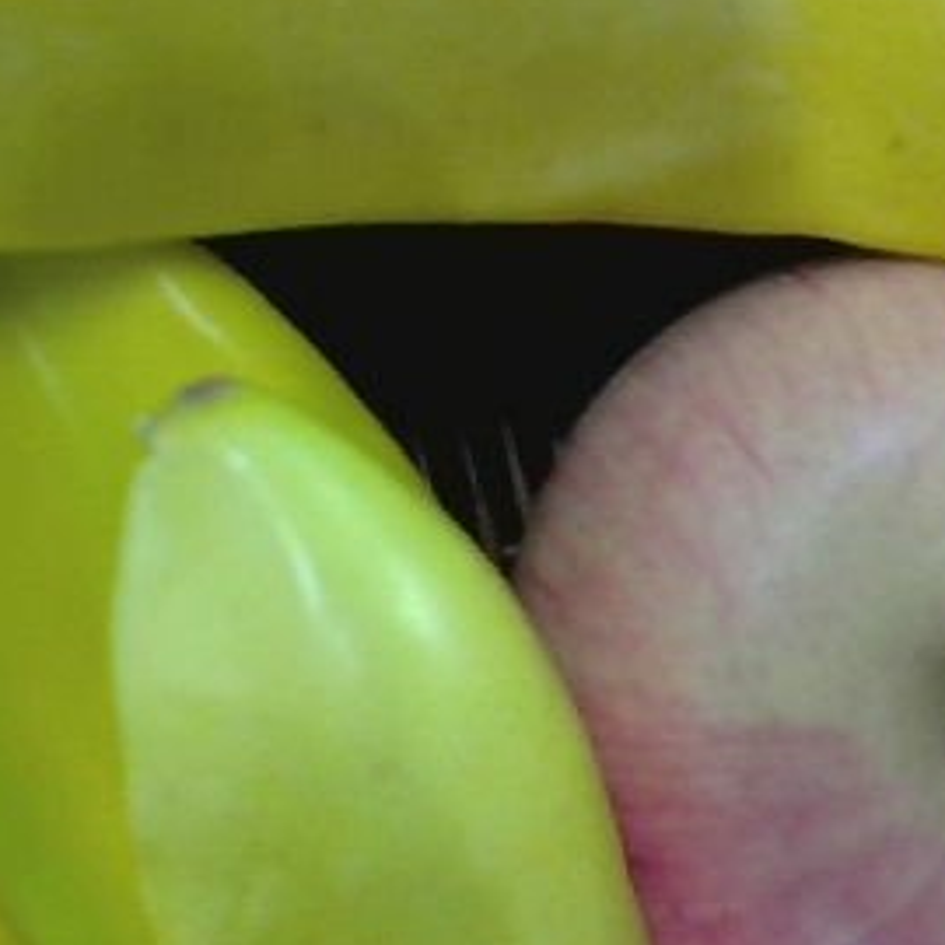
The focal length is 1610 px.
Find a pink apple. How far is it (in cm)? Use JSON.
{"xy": [939, 603], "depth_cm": 13.7}
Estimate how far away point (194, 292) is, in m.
0.135
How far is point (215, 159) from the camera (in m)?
0.127
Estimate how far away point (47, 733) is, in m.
0.135
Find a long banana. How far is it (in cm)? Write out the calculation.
Position in the image: (390, 897)
Opposite edges: (153, 917), (599, 784)
Span in pixels = √((599 - 153)² + (917 - 784)²) = 465 px
Actual span ≈ 3.5 cm
Depth = focal length × actual span / span in pixels = 1610 × 3.5 / 465 = 12.1 cm
